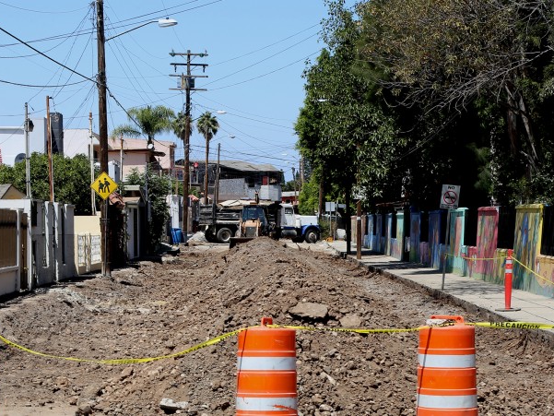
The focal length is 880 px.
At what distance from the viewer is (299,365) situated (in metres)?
10.2

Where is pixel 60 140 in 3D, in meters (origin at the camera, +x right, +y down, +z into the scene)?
(-17.41, -5.41, 70.56)

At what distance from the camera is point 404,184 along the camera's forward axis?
116 ft

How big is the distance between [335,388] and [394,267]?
26.0 m

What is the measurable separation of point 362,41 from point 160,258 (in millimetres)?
15473

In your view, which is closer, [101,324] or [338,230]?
[101,324]

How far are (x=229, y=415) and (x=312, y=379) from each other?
1253 mm

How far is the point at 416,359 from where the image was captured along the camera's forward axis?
1156 centimetres

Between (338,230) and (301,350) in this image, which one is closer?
(301,350)

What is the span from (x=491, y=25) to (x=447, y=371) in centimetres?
1798

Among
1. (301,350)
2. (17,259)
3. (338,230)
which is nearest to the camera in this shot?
(301,350)

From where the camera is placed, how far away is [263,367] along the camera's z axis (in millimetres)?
6265

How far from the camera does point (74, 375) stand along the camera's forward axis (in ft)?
40.9

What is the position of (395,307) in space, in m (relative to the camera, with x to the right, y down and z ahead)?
(2.86, 2.39, 21.29)

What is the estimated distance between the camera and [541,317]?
16112mm

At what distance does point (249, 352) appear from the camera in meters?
6.30

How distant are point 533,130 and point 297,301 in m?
15.9

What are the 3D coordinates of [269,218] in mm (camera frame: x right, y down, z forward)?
(-494, 678, 58973)

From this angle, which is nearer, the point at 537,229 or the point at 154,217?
the point at 537,229

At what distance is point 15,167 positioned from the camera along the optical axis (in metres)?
54.9

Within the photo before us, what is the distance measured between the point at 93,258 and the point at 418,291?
12.4 metres

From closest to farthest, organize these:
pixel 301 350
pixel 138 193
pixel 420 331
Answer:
pixel 420 331
pixel 301 350
pixel 138 193

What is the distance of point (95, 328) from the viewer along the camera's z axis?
18046mm
